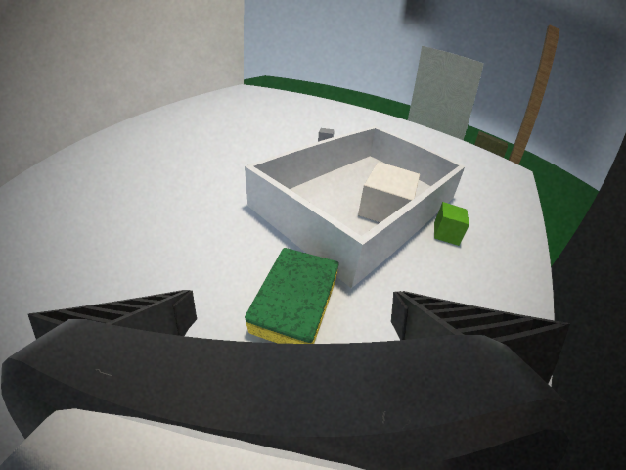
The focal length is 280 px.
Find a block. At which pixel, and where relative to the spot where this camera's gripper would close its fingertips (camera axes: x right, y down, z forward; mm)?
(451, 223), offset (175, -45, 187)

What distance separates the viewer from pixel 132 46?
55.6cm

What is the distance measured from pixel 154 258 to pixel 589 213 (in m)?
0.95

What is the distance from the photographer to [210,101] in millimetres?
768

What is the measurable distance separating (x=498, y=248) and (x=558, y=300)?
0.47m

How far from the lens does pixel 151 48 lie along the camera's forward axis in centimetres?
60.8

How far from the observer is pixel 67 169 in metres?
0.43

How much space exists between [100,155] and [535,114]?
8.255 ft

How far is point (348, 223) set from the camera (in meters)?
0.33

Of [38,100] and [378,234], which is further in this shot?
[38,100]

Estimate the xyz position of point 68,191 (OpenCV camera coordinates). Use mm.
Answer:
(-447, -79, 367)

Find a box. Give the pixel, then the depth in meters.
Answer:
[386,191], 0.308 meters

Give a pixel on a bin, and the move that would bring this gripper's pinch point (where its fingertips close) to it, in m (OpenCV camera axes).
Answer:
[339, 194], offset (0.047, -0.088, 0.263)

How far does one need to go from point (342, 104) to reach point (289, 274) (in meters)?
0.70

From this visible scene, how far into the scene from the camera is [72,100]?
0.49 m

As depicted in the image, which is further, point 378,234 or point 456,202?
point 456,202

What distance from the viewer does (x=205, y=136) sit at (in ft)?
1.75

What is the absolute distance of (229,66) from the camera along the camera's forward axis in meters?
0.89

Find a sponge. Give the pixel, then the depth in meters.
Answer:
[292, 298], 0.219 meters

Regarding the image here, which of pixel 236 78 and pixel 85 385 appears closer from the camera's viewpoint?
pixel 85 385

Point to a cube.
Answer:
[325,134]

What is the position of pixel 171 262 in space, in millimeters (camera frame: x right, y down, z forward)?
(-151, 30, 270)
